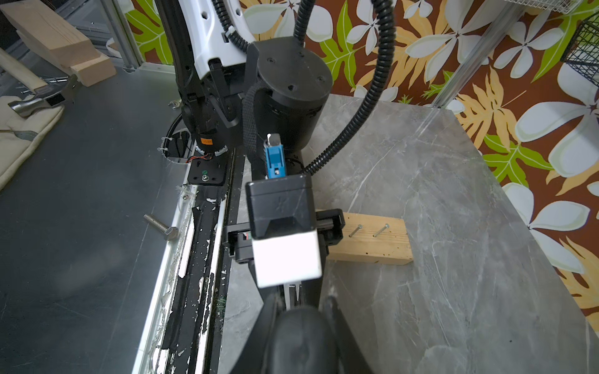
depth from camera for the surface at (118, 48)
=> around 565 mm
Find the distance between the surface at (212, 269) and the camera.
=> around 359 mm
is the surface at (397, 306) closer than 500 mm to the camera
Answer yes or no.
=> yes
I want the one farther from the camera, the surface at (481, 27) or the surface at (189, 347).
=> the surface at (481, 27)
